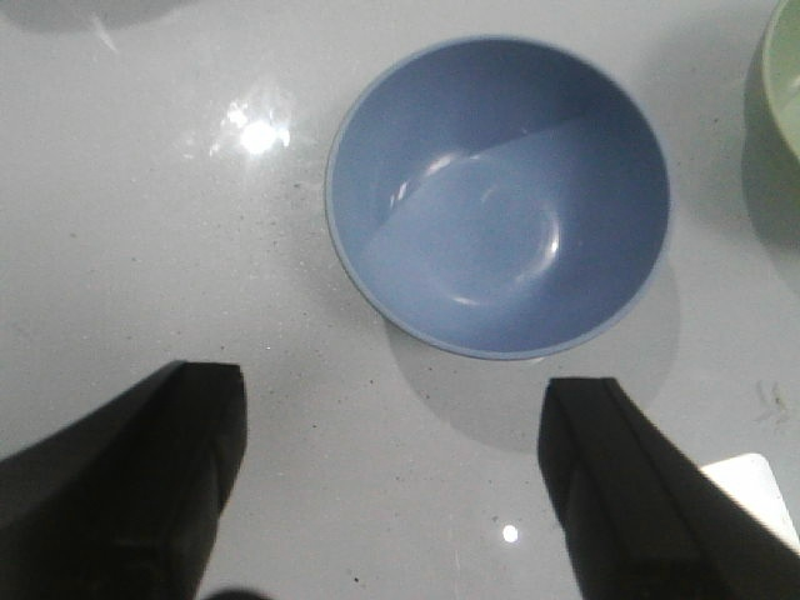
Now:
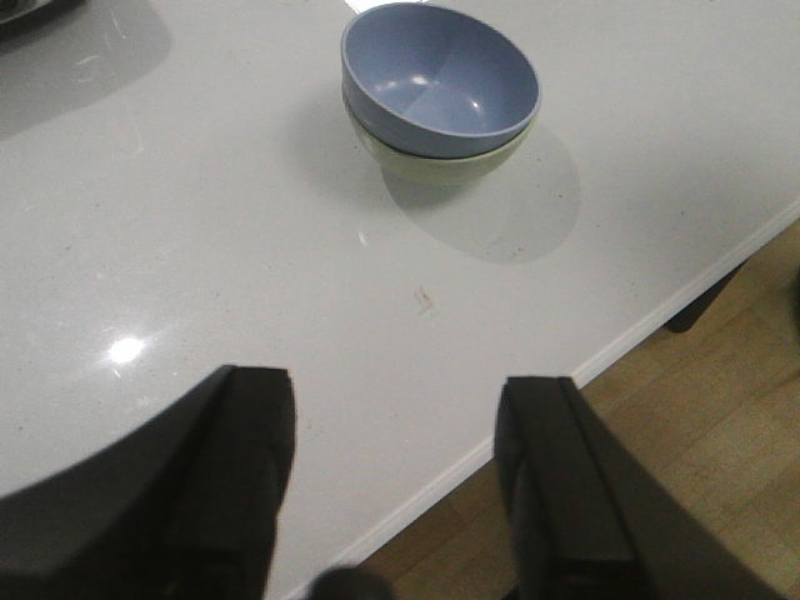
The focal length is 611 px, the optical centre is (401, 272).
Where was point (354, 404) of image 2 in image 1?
hidden
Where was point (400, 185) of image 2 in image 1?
[773, 203]
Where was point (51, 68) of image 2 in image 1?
out of view
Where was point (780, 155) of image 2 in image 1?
out of view
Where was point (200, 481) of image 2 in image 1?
on the gripper
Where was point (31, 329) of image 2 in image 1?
[243, 293]
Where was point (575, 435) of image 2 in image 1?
on the gripper
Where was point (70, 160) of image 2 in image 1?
[313, 44]
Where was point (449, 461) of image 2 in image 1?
out of view
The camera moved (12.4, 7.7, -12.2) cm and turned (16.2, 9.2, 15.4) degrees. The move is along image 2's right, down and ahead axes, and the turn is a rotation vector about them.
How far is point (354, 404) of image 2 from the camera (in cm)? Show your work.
Match in image 1: hidden, so can't triangulate
Depth by eye ≈ 35.8 cm
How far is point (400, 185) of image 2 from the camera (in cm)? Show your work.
Match in image 1: (773, 203)
Lens distortion: small
Corrected for the turn = (773, 203) rotated by (-16.2, -9.2, -15.4) degrees = (641, 298)
Shift in x = 641 - 400 = 241 px
Pixels from centre = 641 - 401 = 240 px
Depth = (focal length · move right - pixels from centre · move ahead) / shift = (611 · 12.4 - 240 · (-12.2)) / 241 = (7576.4 - (-2928)) / 241 = 10504.4 / 241 = 43.6 cm
